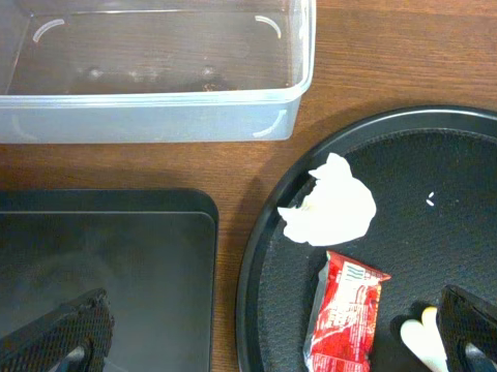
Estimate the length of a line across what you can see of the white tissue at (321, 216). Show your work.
True size ≈ 7.2 cm
Opposite edges: (294, 241), (361, 181)
Size in pixels = sqrt((361 - 294)^2 + (241 - 181)^2) = 90 px
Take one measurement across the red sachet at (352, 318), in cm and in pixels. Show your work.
True size ≈ 5.1 cm
Opposite edges: (312, 309), (375, 323)
Size in pixels = sqrt((375 - 312)^2 + (323 - 309)^2) = 65 px
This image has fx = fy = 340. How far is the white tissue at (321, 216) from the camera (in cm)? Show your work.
Depth = focal length * true size / size in pixels = 340 * 7.2 / 90 = 27.2 cm
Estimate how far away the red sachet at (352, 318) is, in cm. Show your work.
Depth = focal length * true size / size in pixels = 340 * 5.1 / 65 = 26.7 cm
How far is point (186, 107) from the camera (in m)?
0.250
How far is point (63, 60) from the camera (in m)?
0.358
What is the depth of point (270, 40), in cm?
36.4
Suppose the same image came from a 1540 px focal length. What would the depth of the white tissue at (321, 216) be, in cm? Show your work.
Depth = focal length * true size / size in pixels = 1540 * 7.2 / 90 = 123.2 cm
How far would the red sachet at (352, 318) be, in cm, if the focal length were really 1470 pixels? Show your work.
Depth = focal length * true size / size in pixels = 1470 * 5.1 / 65 = 115.3 cm
